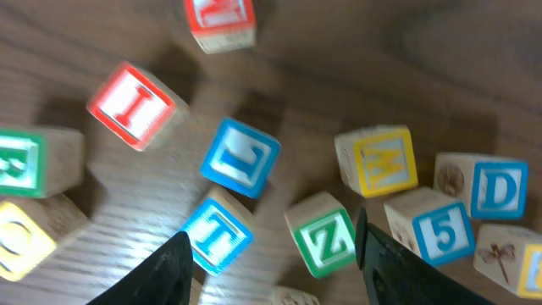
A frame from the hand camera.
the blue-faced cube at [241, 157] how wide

roughly 31 millimetres

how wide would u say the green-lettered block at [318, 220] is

roughly 30 millimetres

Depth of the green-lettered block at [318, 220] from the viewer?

roughly 140 millimetres

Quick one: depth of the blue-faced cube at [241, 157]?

roughly 134 millimetres

